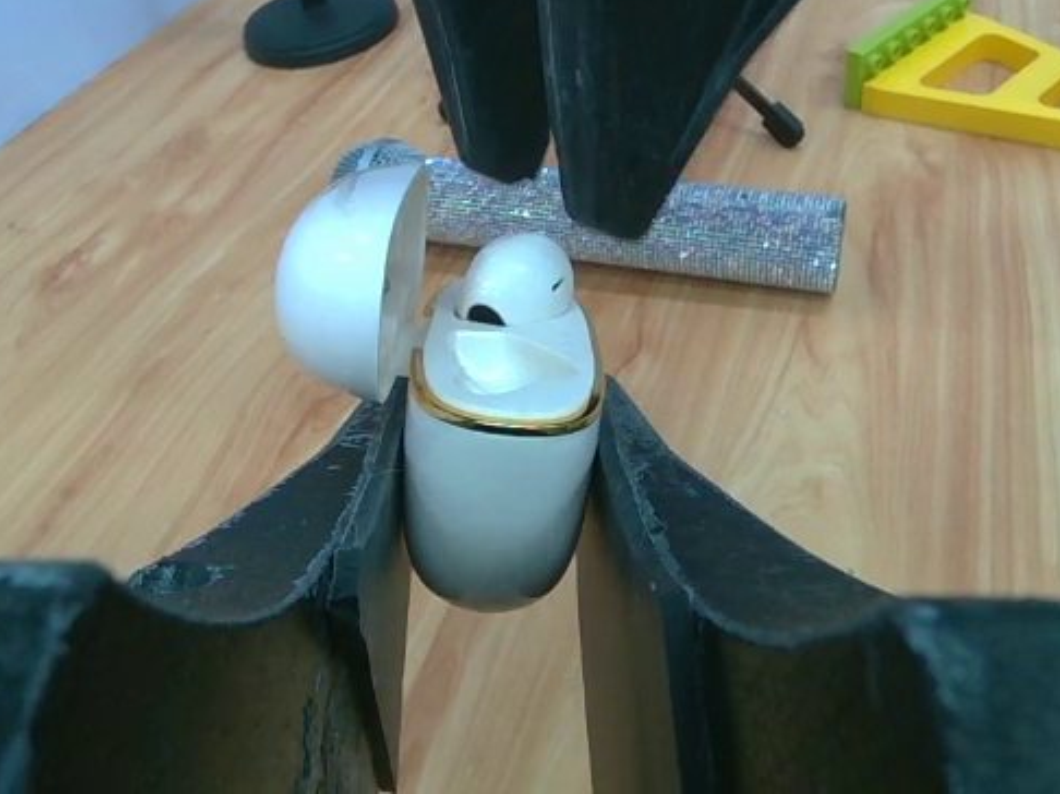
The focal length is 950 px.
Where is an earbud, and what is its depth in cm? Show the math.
Position in the image: (518, 282)
Edges: (465, 280), (572, 280)
Apparent span = 572 − 465 = 107 px
True span ≈ 1.5 cm
Depth = focal length × true span ÷ apparent span = 950 × 1.5 ÷ 107 = 13.3 cm
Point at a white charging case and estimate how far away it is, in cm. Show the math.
Position in the image: (504, 391)
Edges: (348, 175), (568, 561)
Apparent span = √((568 − 348)² + (561 − 175)²) = 444 px
True span ≈ 5.2 cm
Depth = focal length × true span ÷ apparent span = 950 × 5.2 ÷ 444 = 11.1 cm
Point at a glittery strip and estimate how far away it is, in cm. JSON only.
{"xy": [742, 236], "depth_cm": 37.8}
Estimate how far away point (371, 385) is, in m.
0.101
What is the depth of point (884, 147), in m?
0.459
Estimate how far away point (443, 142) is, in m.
0.529
